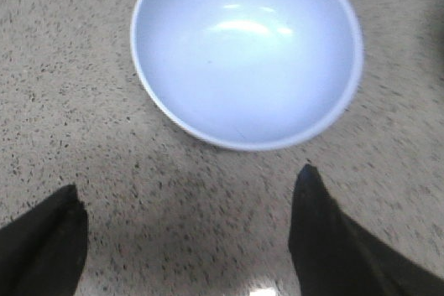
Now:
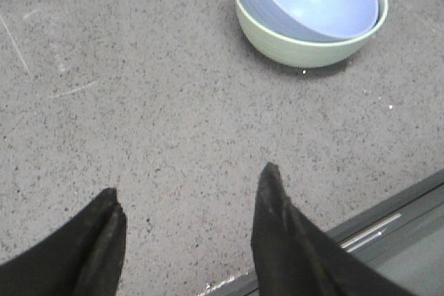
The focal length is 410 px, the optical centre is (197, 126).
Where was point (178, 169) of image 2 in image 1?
hidden
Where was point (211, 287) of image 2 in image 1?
out of view
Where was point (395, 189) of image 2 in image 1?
out of view
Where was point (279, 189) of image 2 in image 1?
on the gripper
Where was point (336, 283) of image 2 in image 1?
on the gripper
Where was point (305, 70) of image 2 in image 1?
out of view
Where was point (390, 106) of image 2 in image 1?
out of view
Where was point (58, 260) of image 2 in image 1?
on the gripper
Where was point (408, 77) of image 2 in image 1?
out of view
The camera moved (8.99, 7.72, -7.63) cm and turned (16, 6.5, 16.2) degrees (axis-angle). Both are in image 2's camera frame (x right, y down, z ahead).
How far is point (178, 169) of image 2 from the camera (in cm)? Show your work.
Same point in image 1: hidden, so can't triangulate
Depth: about 32.1 cm
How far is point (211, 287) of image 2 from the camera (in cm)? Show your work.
Same point in image 1: out of view, so can't triangulate
Depth: about 27.2 cm
